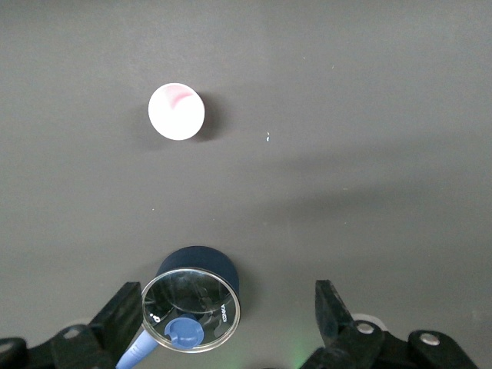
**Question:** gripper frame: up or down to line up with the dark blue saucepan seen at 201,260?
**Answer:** Down

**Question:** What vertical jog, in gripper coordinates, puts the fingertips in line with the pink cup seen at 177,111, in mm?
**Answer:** 153 millimeters up

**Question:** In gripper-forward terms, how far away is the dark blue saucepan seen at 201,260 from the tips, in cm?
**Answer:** 33.6 centimeters

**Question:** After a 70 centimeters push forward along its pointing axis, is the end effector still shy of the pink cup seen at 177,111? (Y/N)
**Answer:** N

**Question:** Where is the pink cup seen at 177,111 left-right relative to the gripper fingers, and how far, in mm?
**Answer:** 100 millimeters to the left

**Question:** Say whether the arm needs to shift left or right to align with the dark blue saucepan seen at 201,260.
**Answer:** Left

